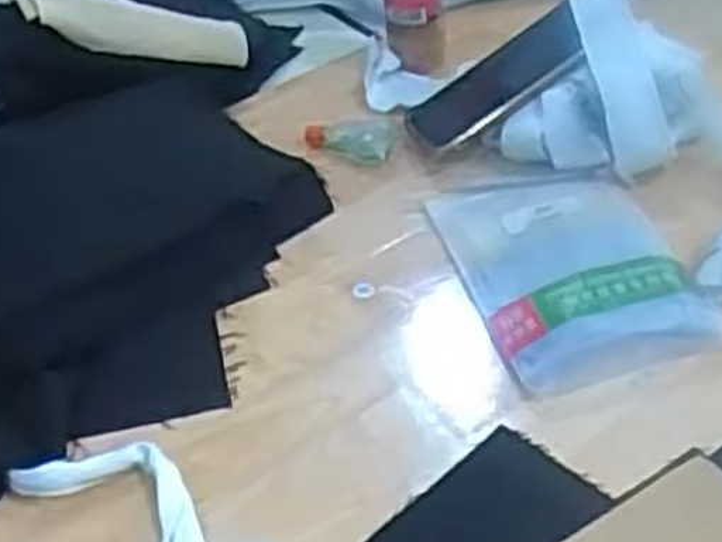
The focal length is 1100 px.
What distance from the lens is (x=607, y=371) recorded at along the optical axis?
54.0 cm

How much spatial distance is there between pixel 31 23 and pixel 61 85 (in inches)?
1.71

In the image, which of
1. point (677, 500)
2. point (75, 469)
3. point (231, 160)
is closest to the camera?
point (677, 500)

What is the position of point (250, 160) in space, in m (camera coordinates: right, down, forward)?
(-0.070, -0.070, 0.707)

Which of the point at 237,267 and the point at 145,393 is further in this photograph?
the point at 237,267

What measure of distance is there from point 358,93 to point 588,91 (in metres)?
0.186

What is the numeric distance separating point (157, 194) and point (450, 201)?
0.172 metres

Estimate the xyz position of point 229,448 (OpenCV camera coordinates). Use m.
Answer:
(-0.064, 0.087, 0.550)

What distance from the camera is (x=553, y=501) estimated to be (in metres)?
0.491

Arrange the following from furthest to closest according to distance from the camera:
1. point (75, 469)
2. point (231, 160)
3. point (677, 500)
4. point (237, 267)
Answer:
point (231, 160) → point (237, 267) → point (75, 469) → point (677, 500)

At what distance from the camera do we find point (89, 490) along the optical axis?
0.535 m

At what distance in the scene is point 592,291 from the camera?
1.848ft

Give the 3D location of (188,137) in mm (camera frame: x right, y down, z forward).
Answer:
(-112, -87, 728)

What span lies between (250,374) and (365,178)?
0.174 m

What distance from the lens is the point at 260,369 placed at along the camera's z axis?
583 mm

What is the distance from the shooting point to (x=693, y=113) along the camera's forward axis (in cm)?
65.5

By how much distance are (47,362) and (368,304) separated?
0.562 feet

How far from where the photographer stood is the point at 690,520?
0.469 meters

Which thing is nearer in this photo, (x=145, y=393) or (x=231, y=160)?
(x=145, y=393)

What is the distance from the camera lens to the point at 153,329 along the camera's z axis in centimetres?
60.2

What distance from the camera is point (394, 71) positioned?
0.765 meters

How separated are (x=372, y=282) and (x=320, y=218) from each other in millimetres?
69
